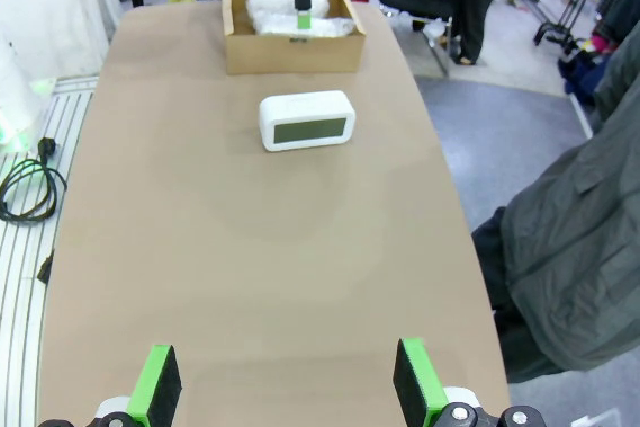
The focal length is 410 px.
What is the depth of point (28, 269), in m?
0.64
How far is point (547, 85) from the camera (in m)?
2.26
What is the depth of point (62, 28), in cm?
159.3
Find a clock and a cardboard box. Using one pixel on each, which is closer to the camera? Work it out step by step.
Clock: pixel (308, 119), depth ≈ 56.6 cm
Cardboard box: pixel (251, 53), depth ≈ 65.9 cm
Depths: 56.6 < 65.9
Closer to the camera: clock
